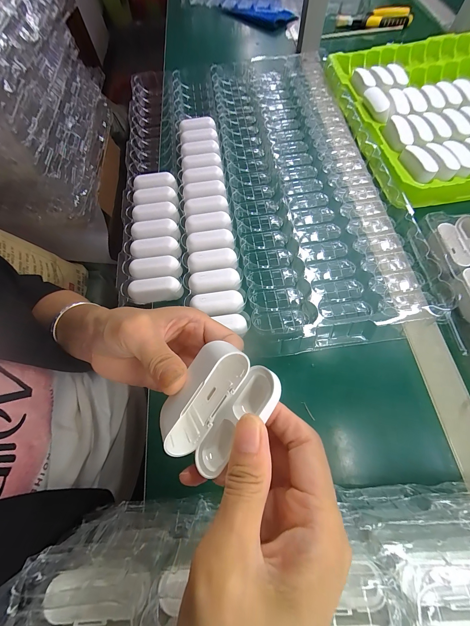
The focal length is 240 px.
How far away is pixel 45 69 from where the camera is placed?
25.80 inches

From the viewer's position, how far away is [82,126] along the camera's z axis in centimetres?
82.8

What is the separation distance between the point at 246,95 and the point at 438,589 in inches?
27.19

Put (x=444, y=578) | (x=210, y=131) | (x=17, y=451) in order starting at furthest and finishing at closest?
(x=210, y=131) > (x=17, y=451) > (x=444, y=578)

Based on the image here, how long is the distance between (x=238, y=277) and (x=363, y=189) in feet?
0.815

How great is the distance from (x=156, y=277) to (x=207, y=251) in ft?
0.237

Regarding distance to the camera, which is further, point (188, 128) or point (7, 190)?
point (7, 190)

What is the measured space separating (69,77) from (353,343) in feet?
3.712

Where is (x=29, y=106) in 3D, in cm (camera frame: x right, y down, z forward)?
(-50.0, -50.4, 59.1)

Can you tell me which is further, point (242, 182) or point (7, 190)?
point (7, 190)

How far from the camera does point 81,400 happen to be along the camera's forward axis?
300 millimetres

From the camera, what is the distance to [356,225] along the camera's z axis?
342 millimetres

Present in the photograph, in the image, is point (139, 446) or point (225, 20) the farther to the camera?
point (225, 20)

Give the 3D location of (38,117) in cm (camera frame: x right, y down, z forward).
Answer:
(-49.0, -48.8, 60.5)

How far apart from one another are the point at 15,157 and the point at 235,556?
2.869 feet

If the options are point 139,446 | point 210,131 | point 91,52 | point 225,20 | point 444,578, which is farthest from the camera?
point 91,52

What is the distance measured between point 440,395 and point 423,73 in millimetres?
614

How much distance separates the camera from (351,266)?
0.320 m

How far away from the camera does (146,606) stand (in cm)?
15.4

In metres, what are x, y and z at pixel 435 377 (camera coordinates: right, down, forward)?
(0.216, 0.069, 0.262)

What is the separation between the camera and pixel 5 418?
0.192 m

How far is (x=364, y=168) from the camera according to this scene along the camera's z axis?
0.385 metres

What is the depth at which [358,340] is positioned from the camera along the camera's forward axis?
282mm
